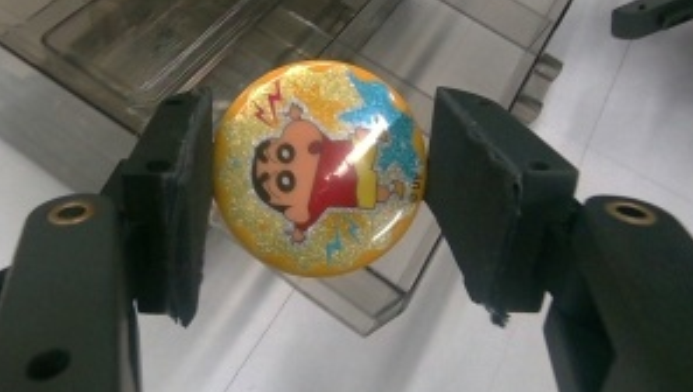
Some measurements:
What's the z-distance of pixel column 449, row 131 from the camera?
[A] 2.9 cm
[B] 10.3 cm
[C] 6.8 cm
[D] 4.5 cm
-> B
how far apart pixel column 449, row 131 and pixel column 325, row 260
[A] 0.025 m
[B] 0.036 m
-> B
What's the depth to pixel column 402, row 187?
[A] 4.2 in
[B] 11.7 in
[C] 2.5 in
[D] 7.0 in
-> A
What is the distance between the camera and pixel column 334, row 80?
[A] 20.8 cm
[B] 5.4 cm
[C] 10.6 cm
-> C
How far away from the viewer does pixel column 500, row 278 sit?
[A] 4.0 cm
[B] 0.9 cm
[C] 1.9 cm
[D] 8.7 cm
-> D
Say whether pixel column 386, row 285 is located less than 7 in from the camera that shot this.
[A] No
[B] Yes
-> B
